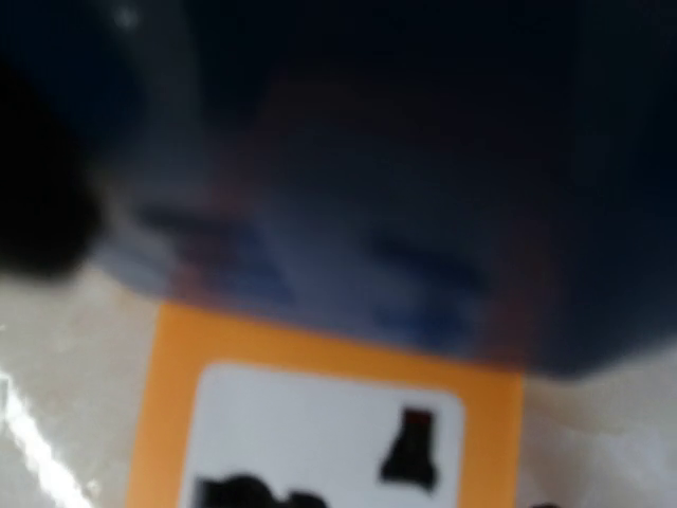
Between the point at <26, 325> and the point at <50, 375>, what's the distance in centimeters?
1.5 cm
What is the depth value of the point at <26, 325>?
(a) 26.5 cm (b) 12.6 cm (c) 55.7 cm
b
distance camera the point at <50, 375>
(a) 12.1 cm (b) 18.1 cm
a
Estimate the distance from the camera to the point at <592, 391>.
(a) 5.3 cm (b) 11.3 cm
b
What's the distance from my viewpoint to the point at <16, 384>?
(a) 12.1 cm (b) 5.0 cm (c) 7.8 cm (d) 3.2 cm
a
